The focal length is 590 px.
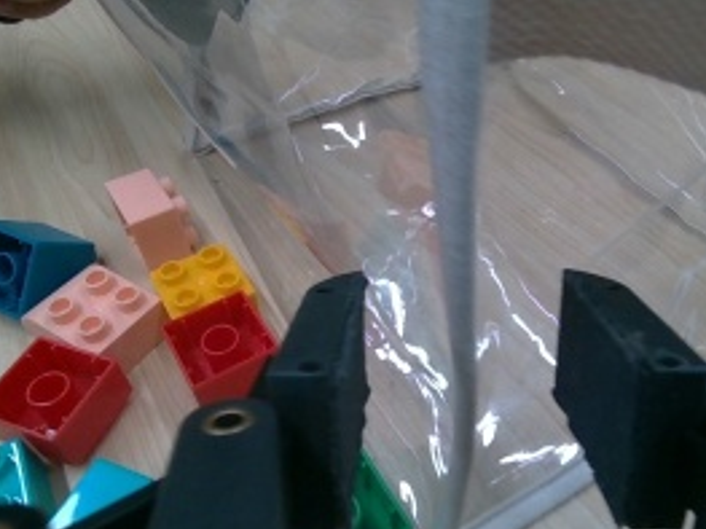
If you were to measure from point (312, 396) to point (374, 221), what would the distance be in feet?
0.70

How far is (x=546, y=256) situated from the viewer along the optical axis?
26.2cm

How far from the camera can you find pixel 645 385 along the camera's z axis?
0.224 ft

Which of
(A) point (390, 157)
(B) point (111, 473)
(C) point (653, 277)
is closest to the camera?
(B) point (111, 473)

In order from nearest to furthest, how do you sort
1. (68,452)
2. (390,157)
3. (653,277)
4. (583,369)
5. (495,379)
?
(583,369), (68,452), (495,379), (653,277), (390,157)

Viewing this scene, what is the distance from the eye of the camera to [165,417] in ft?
0.71

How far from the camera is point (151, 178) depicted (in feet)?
0.85

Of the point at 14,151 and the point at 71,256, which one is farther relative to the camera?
the point at 14,151

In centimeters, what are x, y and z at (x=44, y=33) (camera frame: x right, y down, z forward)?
(-21.1, -15.9, 43.0)

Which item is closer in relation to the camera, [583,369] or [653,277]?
[583,369]

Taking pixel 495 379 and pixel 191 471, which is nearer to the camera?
pixel 191 471

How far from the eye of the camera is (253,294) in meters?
0.23

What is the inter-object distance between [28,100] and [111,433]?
24.6 centimetres

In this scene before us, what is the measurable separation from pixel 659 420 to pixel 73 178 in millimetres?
312

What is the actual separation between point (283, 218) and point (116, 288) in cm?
8.4

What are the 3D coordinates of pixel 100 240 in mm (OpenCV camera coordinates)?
(-115, -11, 282)

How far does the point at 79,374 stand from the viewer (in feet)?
0.71

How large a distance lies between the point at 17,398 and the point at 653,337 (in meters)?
0.20

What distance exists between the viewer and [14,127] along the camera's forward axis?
1.148 feet

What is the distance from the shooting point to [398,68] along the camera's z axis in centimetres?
38.6

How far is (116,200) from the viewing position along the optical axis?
252mm

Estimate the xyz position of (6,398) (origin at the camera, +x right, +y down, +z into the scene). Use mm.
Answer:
(-112, 44, 203)
